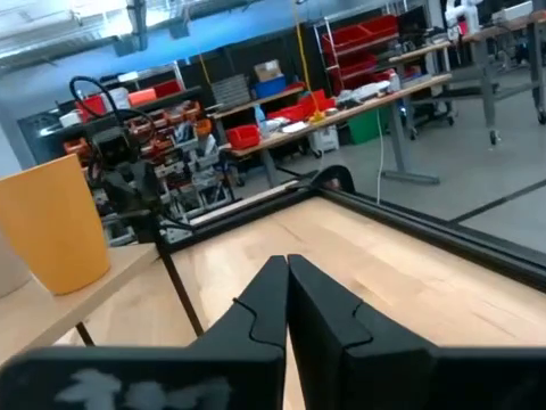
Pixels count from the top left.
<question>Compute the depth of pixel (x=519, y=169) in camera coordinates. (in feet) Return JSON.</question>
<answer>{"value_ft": 8.7}</answer>
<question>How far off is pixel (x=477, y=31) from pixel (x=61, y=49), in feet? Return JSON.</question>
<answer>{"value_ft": 14.4}</answer>
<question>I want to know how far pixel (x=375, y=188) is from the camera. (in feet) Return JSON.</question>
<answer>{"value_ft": 10.3}</answer>
